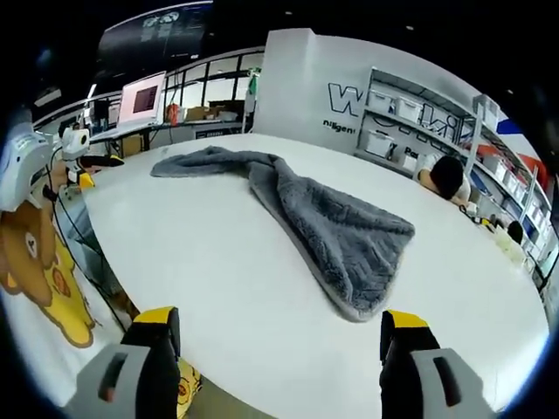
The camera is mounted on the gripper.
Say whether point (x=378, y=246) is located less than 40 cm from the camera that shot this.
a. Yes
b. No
a.
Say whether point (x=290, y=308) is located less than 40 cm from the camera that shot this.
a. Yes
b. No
a.
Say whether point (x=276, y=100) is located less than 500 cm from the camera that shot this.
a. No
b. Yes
b.
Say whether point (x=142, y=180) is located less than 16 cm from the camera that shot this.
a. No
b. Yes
a.
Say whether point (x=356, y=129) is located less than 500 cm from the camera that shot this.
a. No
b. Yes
b.
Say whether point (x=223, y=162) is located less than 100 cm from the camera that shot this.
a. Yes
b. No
a.
